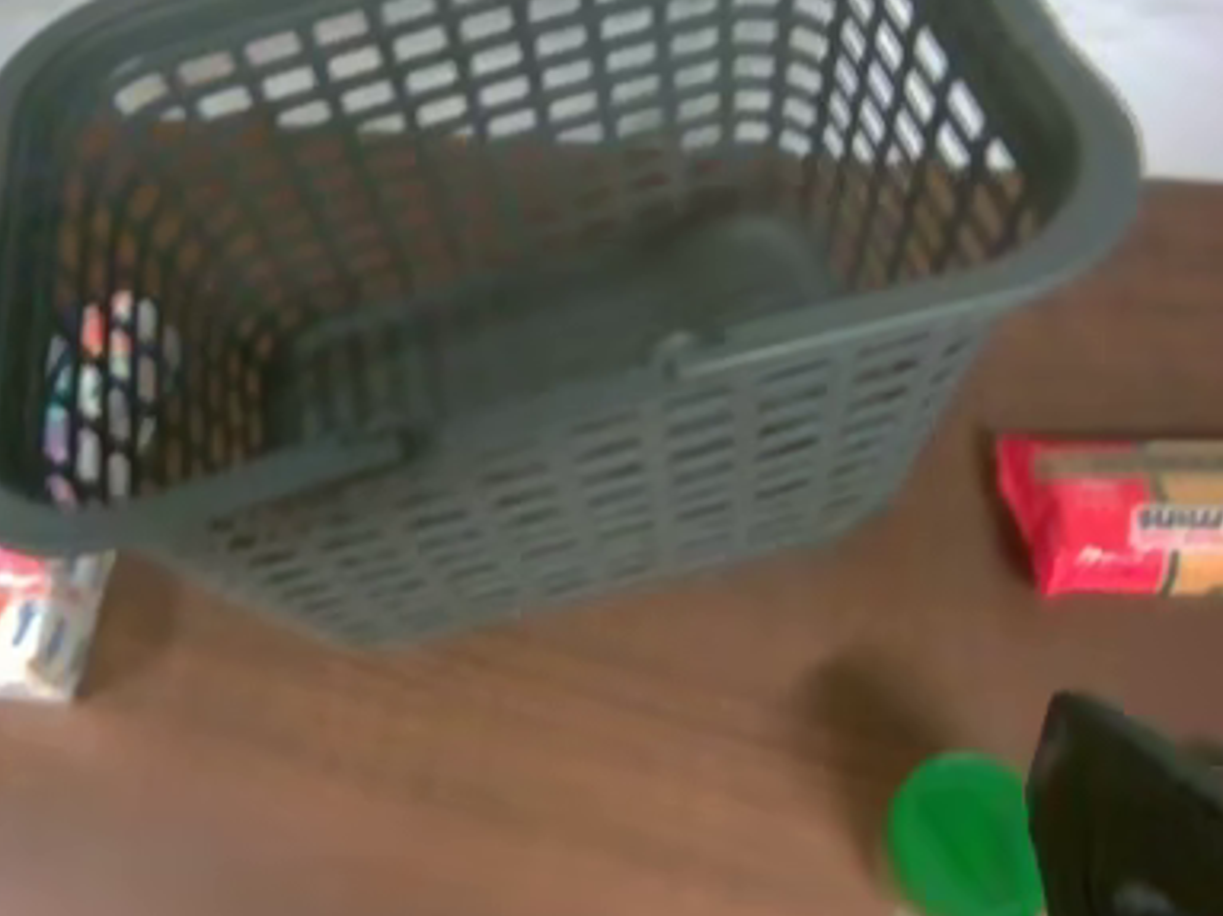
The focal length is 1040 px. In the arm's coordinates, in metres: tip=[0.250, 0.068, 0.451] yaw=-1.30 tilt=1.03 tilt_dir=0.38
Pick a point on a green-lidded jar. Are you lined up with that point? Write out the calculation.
Green-lidded jar: at (962, 853)
Spot straight below the gripper: below the picture
Error right in the picture ≈ 0.117 m
Error up in the picture ≈ 0.044 m
Picture right, in the arm's axes = (cos(yaw), sin(yaw)) = (cos(-1.30), sin(-1.30)) = (0.267, -0.964)
Picture up, in the arm's axes = (-sin(yaw), cos(yaw)) = (0.964, 0.267)
Move = error right × picture right + error up × picture up = 0.117 × (0.267, -0.964) + 0.044 × (0.964, 0.267) = (0.074, -0.101) m
New position = tip + move = (0.250, 0.068) + (0.074, -0.101) = (0.324, -0.033) m
Distance to move = √(0.074² + (-0.101)²) = 0.125 m
Lined up (within 0.02 m)? 0.125 ≥ 0.02, so no
